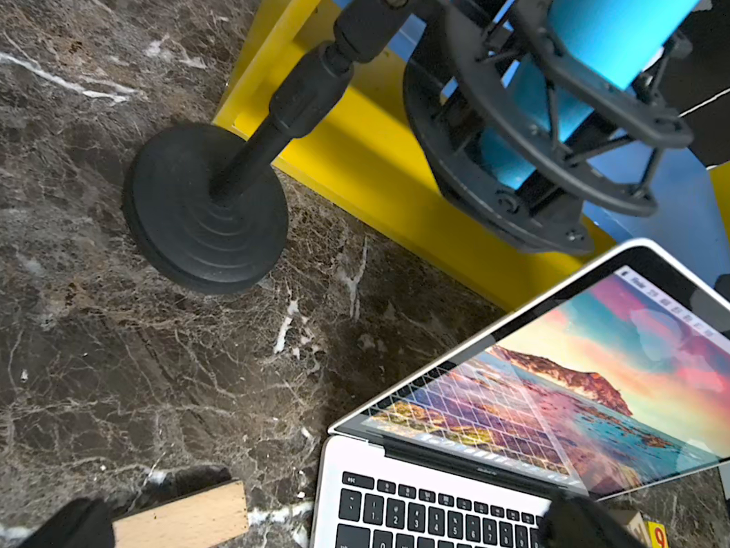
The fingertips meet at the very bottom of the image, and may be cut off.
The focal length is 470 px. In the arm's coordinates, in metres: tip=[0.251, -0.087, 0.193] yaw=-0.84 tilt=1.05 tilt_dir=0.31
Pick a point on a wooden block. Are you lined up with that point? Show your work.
Wooden block: pixel (167, 533)
Going straight down, the gripper lands at: (117, 505)
Offset right in the image ≈ 0.022 m
Offset up in the image ≈ -0.012 m
Image right, in the arm's axes = (cos(yaw), sin(yaw)) = (cos(-0.84), sin(-0.84)) = (0.667, -0.745)
Image up, in the arm's axes = (-sin(yaw), cos(yaw)) = (0.745, 0.667)
Move = offset right × image right + offset up × image up = 0.022 × (0.667, -0.745) + (-0.012) × (0.745, 0.667) = (0.006, -0.024) m
Target = tip + move = (0.251, -0.087) + (0.006, -0.024) = (0.257, -0.111) m
Length of the move = √(0.006² + (-0.024)²) = 0.025 m
Lined up (within 0.02 m)? 0.025 ≥ 0.02, so no
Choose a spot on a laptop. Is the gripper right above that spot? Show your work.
Laptop: pixel (623, 385)
Going straight down, the gripper lands at: (117, 505)
Offset right in the image ≈ 0.209 m
Offset up in the image ≈ 0.050 m
Image right, in the arm's axes = (cos(yaw), sin(yaw)) = (cos(-0.84), sin(-0.84)) = (0.667, -0.745)
Image up, in the arm's axes = (-sin(yaw), cos(yaw)) = (0.745, 0.667)
Move = offset right × image right + offset up × image up = 0.209 × (0.667, -0.745) + 0.050 × (0.745, 0.667) = (0.177, -0.122) m
Target = tip + move = (0.251, -0.087) + (0.177, -0.122) = (0.428, -0.209) m
Length of the move = √(0.177² + (-0.122)²) = 0.215 m
Lined up (within 0.02 m)? 0.215 ≥ 0.02, so no
